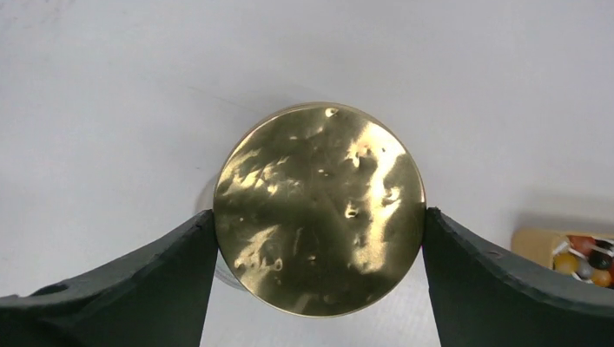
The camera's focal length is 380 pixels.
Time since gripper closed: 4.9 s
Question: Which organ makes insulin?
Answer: The pancreas

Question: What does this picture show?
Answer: Two dark gripper fingers are on either side of a shiny round gold object above a pale surface.

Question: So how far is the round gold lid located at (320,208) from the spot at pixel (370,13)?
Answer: 21.8 centimetres

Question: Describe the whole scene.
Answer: A round, shiny gold object sits between two dark gripper fingers above a plain, light grey surface. At the right edge, part of a tan container holding small round items in dark, red and yellowish colours can be seen.

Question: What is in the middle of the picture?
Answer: A round, shiny gold lid or disc

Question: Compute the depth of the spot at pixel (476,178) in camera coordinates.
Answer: 28.1 centimetres

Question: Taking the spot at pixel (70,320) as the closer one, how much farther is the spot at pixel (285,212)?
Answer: 7.6 centimetres

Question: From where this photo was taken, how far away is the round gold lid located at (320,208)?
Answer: 13.8 centimetres

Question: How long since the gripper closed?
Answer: It has been 4.9 seconds since the gripper closed.

